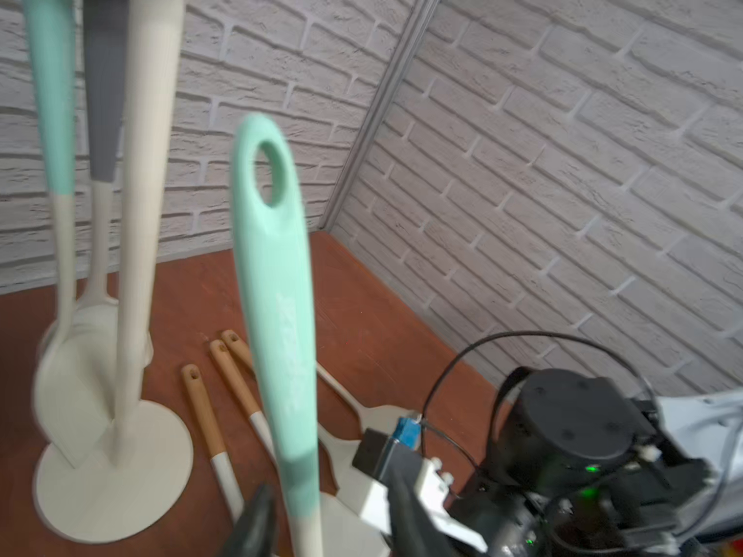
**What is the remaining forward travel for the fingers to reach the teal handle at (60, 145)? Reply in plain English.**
It's 10.3 centimetres.

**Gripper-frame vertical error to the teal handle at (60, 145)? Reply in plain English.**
It's 8.0 centimetres up in the gripper's frame.

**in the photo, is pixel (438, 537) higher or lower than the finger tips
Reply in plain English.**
In the photo, pixel (438, 537) appears lower than the finger tips.

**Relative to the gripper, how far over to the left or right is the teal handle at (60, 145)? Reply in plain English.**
Around 12.6 centimetres left.

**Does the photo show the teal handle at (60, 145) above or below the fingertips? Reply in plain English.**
In the photo, the teal handle at (60, 145) is above the fingertips.

